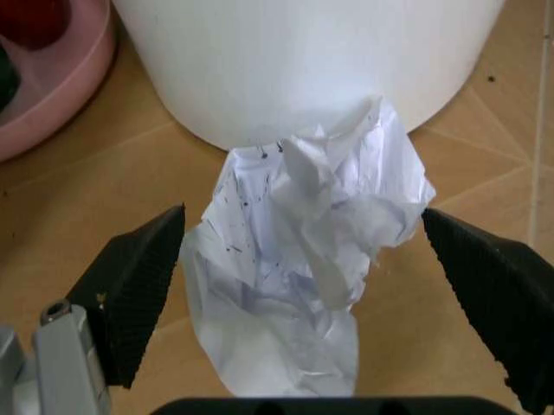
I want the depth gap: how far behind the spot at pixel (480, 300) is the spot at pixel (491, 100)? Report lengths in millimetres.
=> 121
